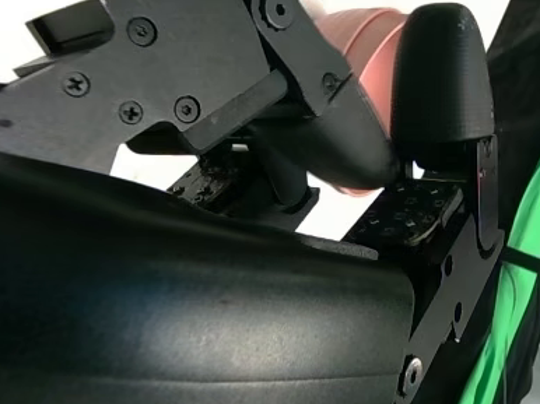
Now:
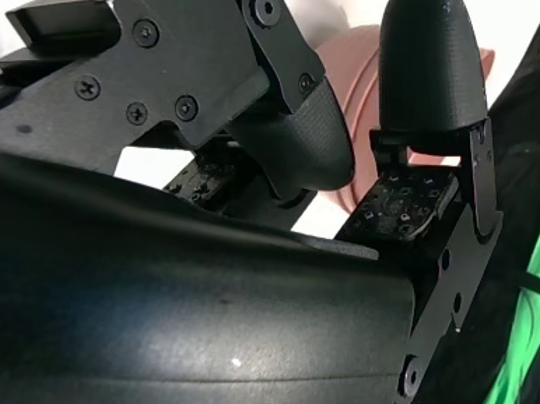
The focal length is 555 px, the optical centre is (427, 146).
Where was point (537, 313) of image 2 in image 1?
[519, 286]
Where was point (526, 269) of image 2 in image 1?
[506, 243]
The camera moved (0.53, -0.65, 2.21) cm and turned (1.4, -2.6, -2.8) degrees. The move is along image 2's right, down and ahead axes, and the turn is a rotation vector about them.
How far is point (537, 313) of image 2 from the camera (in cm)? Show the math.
Match in image 1: (519, 286)
Lens distortion: small
Without the rotation = (519, 286) rotated by (-1.4, 2.6, 2.8) degrees = (538, 307)
Shift in y = 307 - 313 = -6 px, too small to triangulate
Estimated depth ≈ 103.0 cm
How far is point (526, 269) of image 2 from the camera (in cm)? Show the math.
Match in image 1: (506, 243)
Lens distortion: small
Without the rotation = (506, 243) rotated by (-1.4, 2.6, 2.8) degrees = (527, 262)
Shift in y = 262 - 269 = -7 px, too small to triangulate
Estimated depth ≈ 95.5 cm
